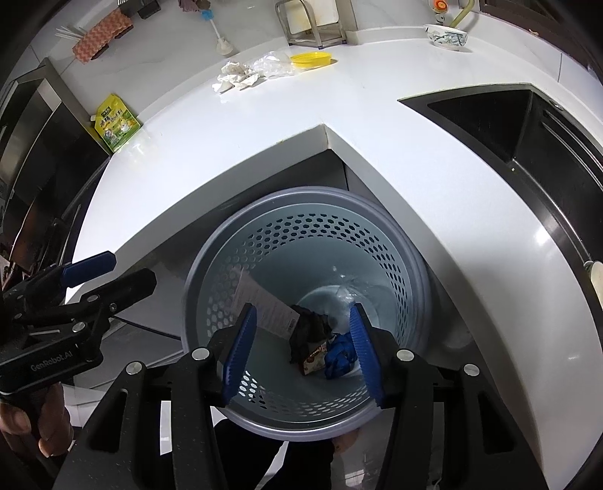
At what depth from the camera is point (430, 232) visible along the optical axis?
0.13m

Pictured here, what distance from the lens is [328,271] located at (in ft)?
1.35

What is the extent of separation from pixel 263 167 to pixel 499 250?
227 mm

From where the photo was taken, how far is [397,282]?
242mm

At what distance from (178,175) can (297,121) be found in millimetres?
158

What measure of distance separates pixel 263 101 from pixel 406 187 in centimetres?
25.6

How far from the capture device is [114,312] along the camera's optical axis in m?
0.09

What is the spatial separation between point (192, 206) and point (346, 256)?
0.23m

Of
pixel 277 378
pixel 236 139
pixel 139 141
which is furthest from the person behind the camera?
pixel 139 141

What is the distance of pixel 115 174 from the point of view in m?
0.37

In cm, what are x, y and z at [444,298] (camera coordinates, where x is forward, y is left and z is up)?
(16.6, -11.8, -3.4)

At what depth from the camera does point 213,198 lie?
0.24m

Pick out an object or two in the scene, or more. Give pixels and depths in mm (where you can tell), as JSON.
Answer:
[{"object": "blue scrap", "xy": [339, 357], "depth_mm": 382}, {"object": "flat package", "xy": [263, 305], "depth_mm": 376}, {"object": "clear plastic lid", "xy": [343, 301]}, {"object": "grey perforated trash bin", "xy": [211, 271], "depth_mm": 276}]

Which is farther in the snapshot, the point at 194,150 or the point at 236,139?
the point at 194,150

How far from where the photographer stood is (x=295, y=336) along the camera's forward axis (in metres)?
0.43

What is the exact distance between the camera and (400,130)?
7.03 inches

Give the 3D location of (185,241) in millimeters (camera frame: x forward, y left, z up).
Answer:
(289, 161, 21)

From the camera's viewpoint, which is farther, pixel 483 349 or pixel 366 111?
pixel 366 111
